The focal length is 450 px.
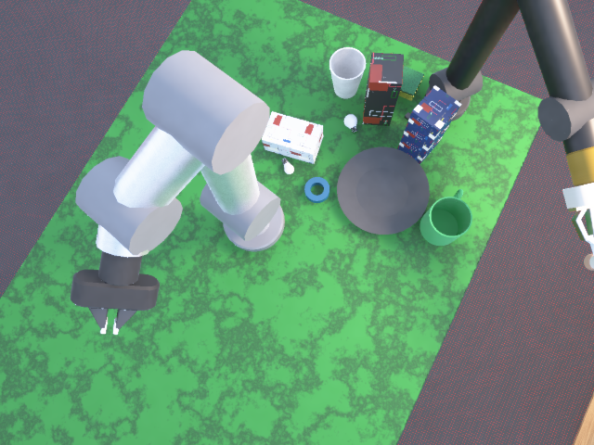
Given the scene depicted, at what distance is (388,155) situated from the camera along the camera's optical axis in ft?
3.52

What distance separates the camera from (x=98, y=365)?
1023 millimetres

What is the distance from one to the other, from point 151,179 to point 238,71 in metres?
0.65

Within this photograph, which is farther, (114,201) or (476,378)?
(476,378)

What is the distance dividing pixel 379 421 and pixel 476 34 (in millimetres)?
789

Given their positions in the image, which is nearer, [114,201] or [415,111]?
[114,201]

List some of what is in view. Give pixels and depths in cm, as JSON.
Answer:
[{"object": "cup", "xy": [346, 69], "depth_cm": 110.5}, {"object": "box", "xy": [292, 137], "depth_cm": 104.6}, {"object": "mug", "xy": [446, 220], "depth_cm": 103.9}]

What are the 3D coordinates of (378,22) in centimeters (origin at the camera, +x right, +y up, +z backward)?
(39.8, 98.0, -220.6)

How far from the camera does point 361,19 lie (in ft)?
7.27

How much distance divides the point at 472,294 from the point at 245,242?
1238mm

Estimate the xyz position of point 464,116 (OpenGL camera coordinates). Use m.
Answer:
(0.408, 0.259, -1.097)

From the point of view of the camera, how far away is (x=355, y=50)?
1037 mm

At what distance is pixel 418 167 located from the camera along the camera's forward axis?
1057 millimetres

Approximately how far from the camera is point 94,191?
0.67m

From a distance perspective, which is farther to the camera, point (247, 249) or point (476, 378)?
point (476, 378)

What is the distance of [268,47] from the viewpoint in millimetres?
1177

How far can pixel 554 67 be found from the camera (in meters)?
0.71

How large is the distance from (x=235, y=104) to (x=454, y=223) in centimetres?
68.7
